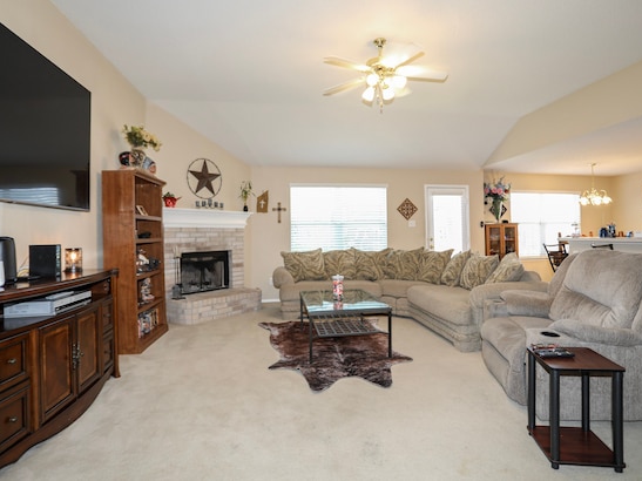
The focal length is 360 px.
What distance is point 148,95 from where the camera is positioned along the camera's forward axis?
4.65m

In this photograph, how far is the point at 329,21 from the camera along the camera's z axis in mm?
2994

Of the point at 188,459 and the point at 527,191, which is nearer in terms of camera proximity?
the point at 188,459

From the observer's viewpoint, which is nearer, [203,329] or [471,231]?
[203,329]

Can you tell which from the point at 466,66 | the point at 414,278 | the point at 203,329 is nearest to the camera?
the point at 466,66

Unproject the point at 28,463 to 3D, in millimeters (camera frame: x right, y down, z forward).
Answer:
(-1502, 1153, 1934)

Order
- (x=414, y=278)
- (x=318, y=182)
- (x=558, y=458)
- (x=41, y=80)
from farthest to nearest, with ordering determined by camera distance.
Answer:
1. (x=318, y=182)
2. (x=414, y=278)
3. (x=41, y=80)
4. (x=558, y=458)

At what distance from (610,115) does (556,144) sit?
95 centimetres

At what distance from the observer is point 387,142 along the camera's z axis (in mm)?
5995

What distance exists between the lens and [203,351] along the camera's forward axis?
12.2 feet

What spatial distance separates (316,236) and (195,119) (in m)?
2.83

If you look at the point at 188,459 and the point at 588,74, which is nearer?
the point at 188,459

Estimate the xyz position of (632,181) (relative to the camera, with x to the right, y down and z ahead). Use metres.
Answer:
(6.85, -1.30, 7.61)

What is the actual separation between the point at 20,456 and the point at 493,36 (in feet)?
14.6

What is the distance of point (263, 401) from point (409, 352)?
161 centimetres

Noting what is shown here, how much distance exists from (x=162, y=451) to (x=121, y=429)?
16.5 inches

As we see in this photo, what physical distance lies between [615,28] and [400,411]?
3.64 meters

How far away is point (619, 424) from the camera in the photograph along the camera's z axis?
1.69m

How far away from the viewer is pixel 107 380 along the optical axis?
2.94m

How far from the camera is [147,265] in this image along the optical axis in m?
4.13

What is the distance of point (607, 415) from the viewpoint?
2128 mm

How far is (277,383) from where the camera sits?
2.89 metres

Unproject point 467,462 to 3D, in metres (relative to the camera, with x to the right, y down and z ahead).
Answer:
(0.76, 1.15, 1.82)
